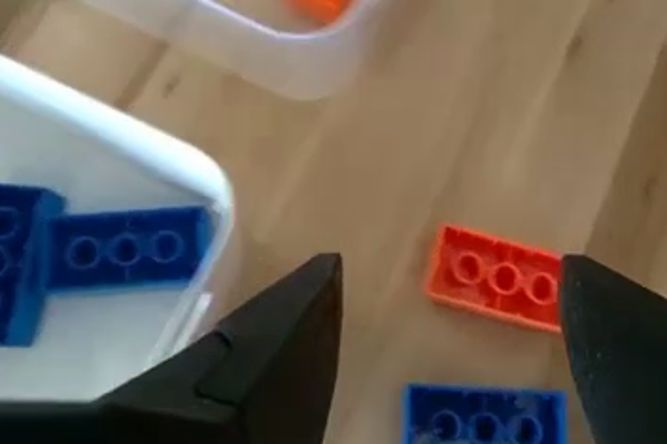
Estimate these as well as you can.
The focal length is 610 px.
Is the gripper to the left or right of the orange brick at (x=499, y=274) in the image?
1) left
2) right

1) left

Does the blue brick at (x=484, y=427) fall inside a 0.082 m radius around the gripper's fingertips?
1) Yes
2) No

2) No

From the blue brick at (x=484, y=427), is the orange brick at (x=499, y=274) down or up in the frame?
1) up
2) down

1) up

